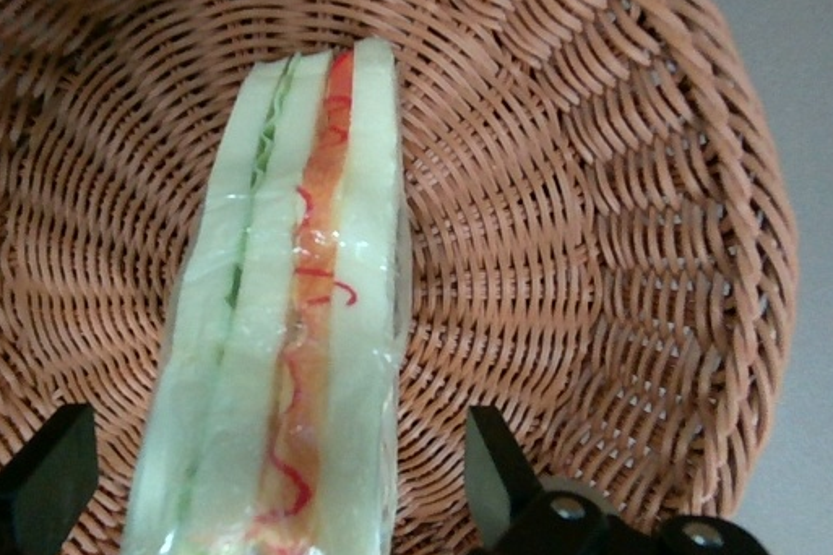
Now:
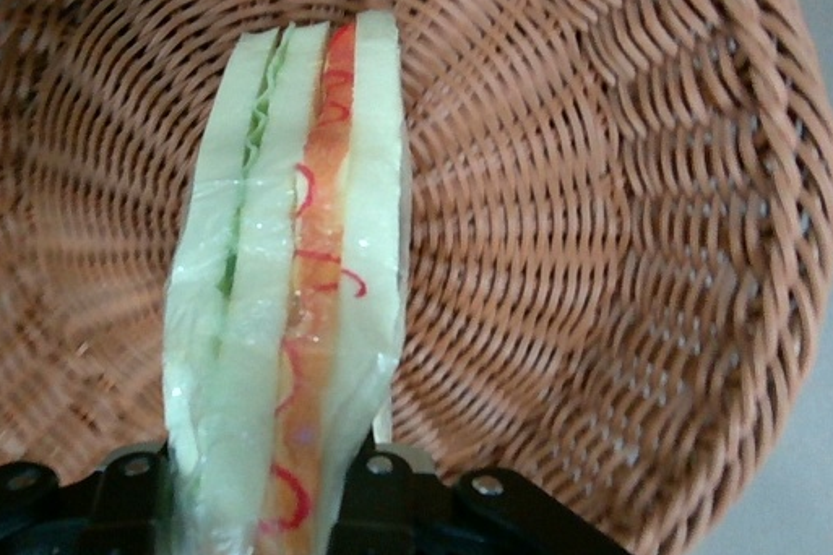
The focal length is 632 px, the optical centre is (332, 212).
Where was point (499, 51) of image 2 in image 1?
[486, 125]
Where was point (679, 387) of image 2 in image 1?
[646, 451]
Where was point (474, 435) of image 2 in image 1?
[445, 492]
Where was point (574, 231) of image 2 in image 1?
[550, 297]
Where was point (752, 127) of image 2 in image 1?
[718, 214]
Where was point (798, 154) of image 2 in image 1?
[759, 242]
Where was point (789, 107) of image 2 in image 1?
[752, 200]
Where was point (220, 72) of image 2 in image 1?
[216, 127]
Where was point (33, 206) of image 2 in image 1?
[17, 248]
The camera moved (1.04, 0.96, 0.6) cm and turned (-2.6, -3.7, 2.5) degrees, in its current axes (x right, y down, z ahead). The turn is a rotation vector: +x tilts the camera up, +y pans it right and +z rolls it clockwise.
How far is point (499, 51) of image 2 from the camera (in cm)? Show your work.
In image 1: (486, 125)
Lens distortion: small
With the camera's turn undone = (486, 125) rotated by (2.6, 3.7, -2.5) degrees = (527, 86)
Shift in y = 86 - 51 = 35 px
Pixels from centre = 86 - 212 = -126 px
Depth = (focal length · move down - pixels from centre · move ahead) / shift = (632 · 0.96 - (-126) · 0.6) / 35 = (606.72 - (-75.6)) / 35 = 682.32 / 35 = 19.5 cm
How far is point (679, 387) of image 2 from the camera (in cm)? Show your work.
In image 1: (646, 451)
Lens distortion: small
With the camera's turn undone = (646, 451) rotated by (2.6, 3.7, -2.5) degrees = (703, 412)
Shift in y = 412 - 387 = 25 px
Pixels from centre = 412 - 212 = 200 px
Depth = (focal length · move down - pixels from centre · move ahead) / shift = (632 · 0.96 - 200 · 0.6) / 25 = (606.72 - 120) / 25 = 486.72 / 25 = 19.5 cm
